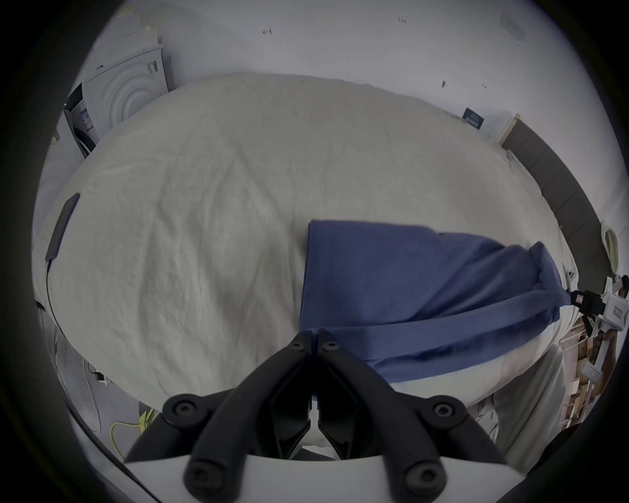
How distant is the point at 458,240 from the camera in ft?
0.645

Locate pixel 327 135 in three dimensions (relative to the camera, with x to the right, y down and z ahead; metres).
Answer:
(0.022, -0.199, 0.276)

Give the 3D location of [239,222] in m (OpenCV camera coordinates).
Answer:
(-0.077, -0.030, 0.177)

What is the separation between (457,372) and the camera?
0.462ft

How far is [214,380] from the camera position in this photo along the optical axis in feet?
0.363

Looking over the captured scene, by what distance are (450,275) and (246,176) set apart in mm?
270

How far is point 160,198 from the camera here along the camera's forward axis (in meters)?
0.179

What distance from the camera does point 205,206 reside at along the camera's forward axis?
0.593ft

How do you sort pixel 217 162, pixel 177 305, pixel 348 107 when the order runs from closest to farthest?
pixel 177 305, pixel 217 162, pixel 348 107

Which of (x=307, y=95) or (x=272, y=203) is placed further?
(x=307, y=95)

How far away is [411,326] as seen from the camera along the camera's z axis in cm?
15.0

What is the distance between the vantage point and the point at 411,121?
40.2 centimetres

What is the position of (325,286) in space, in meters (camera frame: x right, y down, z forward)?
(0.009, 0.029, 0.158)

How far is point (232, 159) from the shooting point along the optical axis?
22.1 cm

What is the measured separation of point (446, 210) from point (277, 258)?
9.82 inches

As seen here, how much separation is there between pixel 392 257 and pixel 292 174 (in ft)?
0.499

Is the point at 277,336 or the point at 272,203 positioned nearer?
the point at 277,336

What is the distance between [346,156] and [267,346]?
0.864 feet

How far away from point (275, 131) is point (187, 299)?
0.280m

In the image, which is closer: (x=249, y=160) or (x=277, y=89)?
(x=249, y=160)

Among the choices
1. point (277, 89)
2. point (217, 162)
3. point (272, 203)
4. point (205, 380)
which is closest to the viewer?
point (205, 380)

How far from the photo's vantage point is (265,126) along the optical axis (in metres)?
0.272

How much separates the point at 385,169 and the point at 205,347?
308mm
